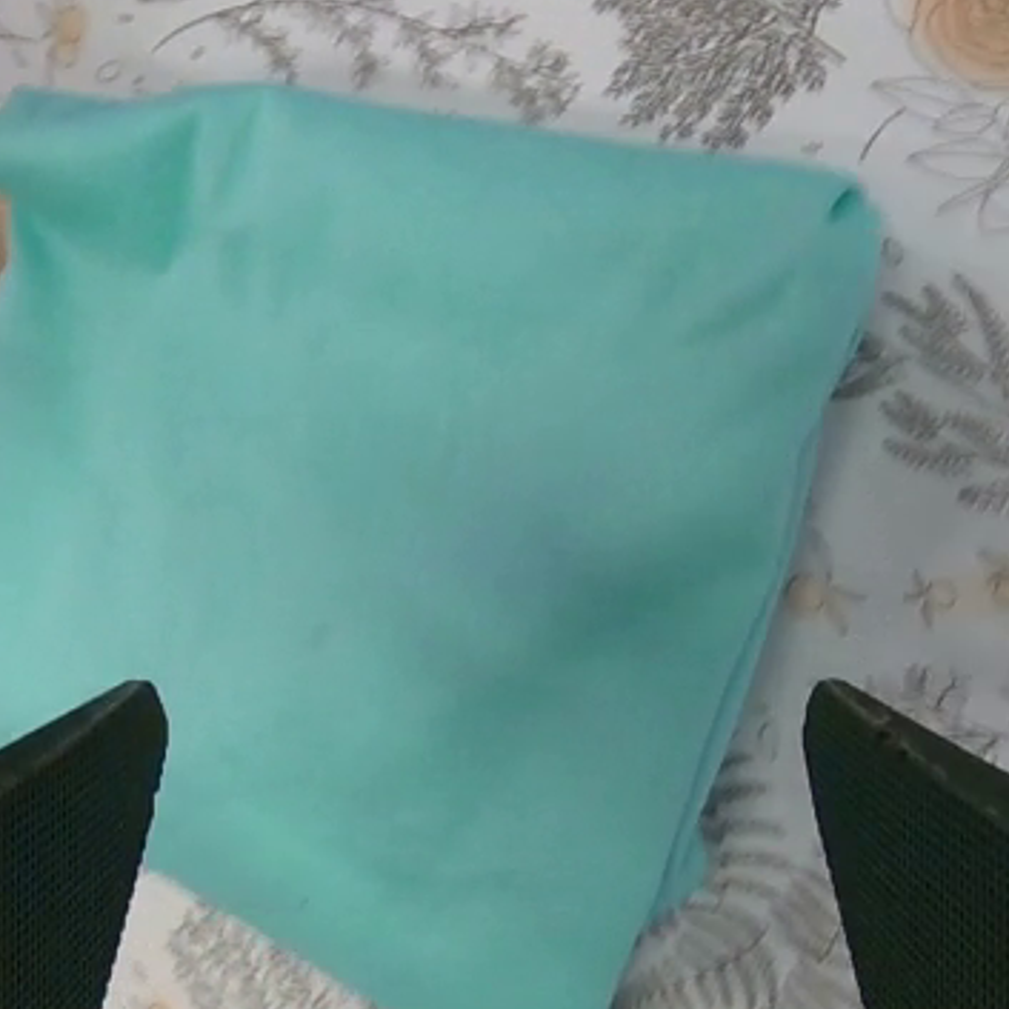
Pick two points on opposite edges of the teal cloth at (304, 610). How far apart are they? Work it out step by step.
True size ≈ 19.4 cm
Edge pixels: (217, 905), (451, 119)
Size in the image = sqrt((451 - 217)^2 + (905 - 119)^2) = 820 px
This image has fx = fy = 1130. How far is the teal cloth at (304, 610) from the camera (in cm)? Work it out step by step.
Distance = focal length * true size / size in the image = 1130 * 19.4 / 820 = 26.7 cm
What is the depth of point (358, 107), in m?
0.25
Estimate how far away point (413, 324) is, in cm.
24.5
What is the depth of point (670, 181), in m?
0.22
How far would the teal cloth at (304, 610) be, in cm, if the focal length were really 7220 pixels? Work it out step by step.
Distance = focal length * true size / size in the image = 7220 * 19.4 / 820 = 170.8 cm
